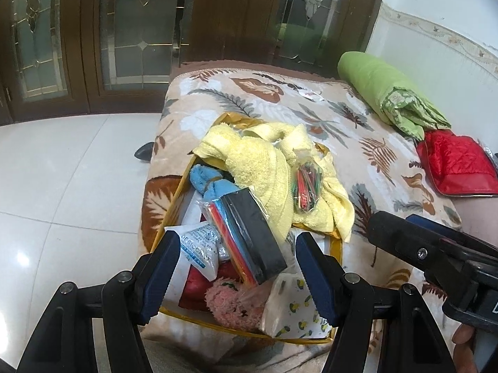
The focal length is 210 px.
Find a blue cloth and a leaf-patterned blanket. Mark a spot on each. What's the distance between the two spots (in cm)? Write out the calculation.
Blue cloth: at (200, 173), depth: about 22.9 cm
Leaf-patterned blanket: at (381, 173), depth: about 39.9 cm
Difference in the image plane: about 36.1 cm
Depth difference = 39.9 - 22.9 = 17.0 cm
Total distance = sqrt(difference in the image plane^2 + depth difference^2) = sqrt(36.1^2 + 17.0^2) = 39.9 cm
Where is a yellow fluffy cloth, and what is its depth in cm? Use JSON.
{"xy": [260, 165], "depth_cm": 19.9}
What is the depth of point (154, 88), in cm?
107.0
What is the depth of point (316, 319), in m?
0.148
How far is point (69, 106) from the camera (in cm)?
99.9
